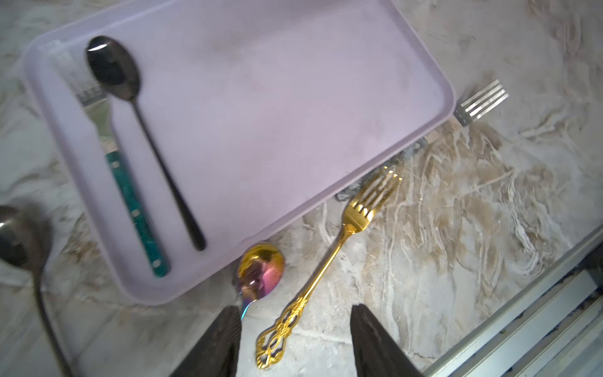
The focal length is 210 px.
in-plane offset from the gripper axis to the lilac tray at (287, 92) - left by 11 millimeters, up by 78 millimeters
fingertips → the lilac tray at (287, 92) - 201 millimeters
